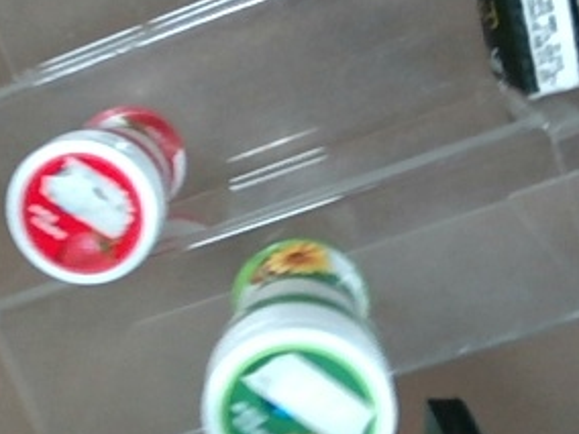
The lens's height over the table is 43 cm.
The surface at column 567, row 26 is 14 cm above the table.
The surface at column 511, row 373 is 0 cm above the table.
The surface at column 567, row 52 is 14 cm above the table.
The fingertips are 29 cm off the table.
